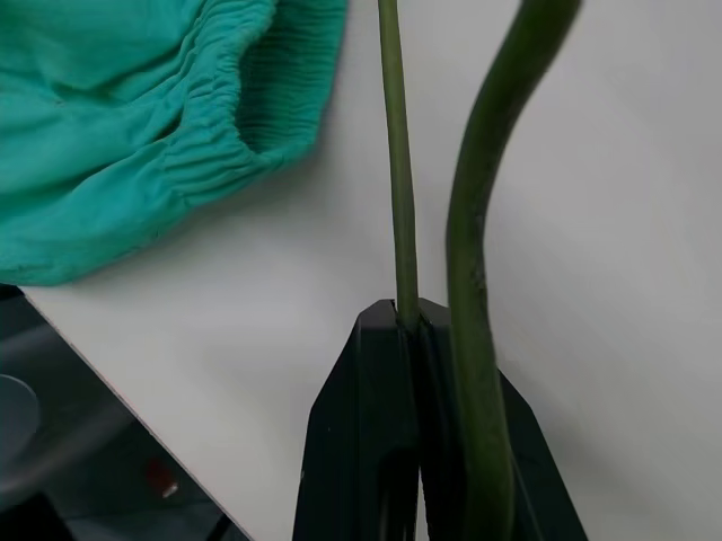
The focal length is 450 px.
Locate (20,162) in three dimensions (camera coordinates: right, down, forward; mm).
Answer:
(-105, -34, 138)

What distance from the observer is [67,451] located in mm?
283

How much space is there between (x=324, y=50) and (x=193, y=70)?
3.8 cm

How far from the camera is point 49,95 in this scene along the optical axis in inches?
5.47

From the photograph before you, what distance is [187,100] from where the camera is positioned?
11.6 centimetres

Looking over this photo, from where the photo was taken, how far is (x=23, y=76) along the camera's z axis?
140 millimetres

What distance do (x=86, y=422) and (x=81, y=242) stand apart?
0.22 metres

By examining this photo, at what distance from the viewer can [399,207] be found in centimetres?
8.1

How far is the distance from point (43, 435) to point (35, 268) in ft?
0.63

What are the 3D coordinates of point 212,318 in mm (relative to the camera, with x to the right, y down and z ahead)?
(-47, 16, 146)

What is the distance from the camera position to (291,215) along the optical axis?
0.14 m

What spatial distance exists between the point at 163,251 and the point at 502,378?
0.12 meters

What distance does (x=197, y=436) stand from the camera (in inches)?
5.75

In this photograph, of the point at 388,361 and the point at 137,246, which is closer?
the point at 388,361

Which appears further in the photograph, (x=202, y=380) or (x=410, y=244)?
(x=202, y=380)

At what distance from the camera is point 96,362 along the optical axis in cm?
15.1

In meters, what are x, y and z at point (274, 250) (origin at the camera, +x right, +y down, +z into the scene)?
(-0.025, -0.006, 0.141)

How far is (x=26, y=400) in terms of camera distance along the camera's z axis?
0.28 meters

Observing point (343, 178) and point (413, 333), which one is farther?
point (343, 178)

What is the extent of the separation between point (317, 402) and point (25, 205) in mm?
131

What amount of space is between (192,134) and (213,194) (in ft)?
0.06
